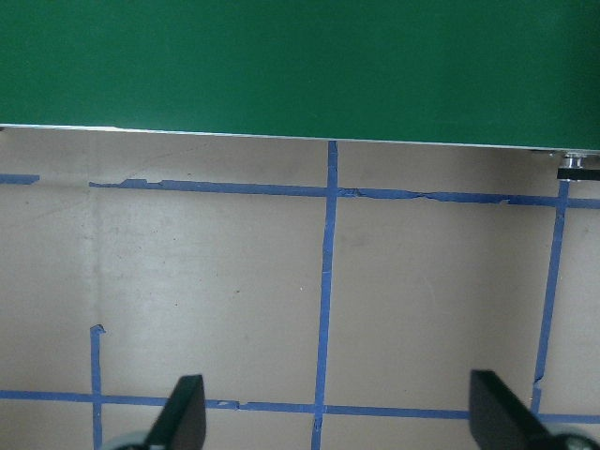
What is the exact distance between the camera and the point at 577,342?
0.47 meters

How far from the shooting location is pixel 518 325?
46.6 centimetres

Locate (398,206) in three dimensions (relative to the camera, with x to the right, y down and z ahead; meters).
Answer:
(0.099, -0.018, 0.450)

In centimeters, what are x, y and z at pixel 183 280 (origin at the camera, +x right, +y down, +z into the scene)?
(-12.9, 6.0, 46.2)

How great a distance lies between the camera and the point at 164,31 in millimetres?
360

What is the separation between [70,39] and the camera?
361 mm

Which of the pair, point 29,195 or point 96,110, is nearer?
point 96,110

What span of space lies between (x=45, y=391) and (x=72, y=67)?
0.35 metres

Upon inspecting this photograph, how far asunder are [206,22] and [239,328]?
11.87 inches

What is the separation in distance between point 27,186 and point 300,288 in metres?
0.30

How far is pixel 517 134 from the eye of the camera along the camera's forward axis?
0.37 metres

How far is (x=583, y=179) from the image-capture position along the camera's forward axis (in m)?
0.40

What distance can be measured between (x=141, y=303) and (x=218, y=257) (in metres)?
0.10

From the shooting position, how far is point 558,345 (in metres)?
0.47

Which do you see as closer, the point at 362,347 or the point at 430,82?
the point at 430,82

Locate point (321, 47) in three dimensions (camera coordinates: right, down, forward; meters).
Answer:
(0.014, -0.147, 0.360)

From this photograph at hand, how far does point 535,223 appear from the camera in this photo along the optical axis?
45.1 cm

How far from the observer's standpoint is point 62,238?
45.8 cm

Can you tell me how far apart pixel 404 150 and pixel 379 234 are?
0.09 m

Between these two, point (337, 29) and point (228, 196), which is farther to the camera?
point (228, 196)

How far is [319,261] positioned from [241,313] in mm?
102
